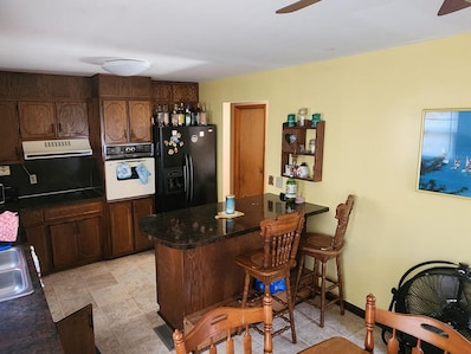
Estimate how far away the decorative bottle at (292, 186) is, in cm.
331.8
